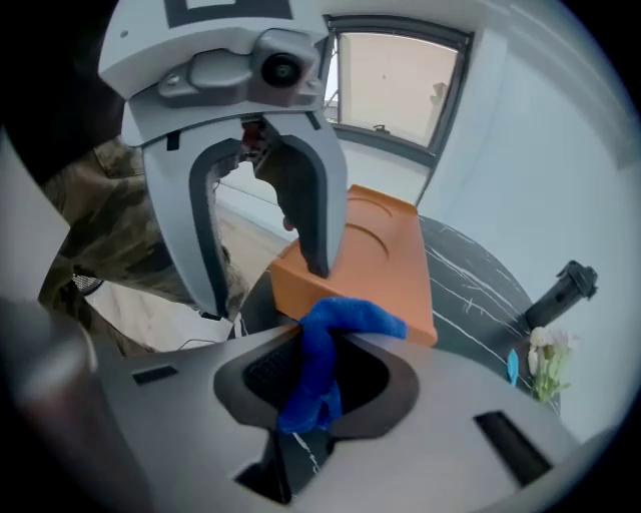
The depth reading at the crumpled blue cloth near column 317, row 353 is seven centimetres.
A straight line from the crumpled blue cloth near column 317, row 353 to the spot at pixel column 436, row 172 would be one hundred nine centimetres long.
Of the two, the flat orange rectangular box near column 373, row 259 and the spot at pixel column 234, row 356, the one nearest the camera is the spot at pixel column 234, row 356.
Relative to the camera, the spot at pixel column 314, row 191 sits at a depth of eleven centimetres.
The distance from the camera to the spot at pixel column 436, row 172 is seventy-two centimetres.
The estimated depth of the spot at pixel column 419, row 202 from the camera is eighty-seven centimetres.
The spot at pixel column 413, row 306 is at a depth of ten centimetres.
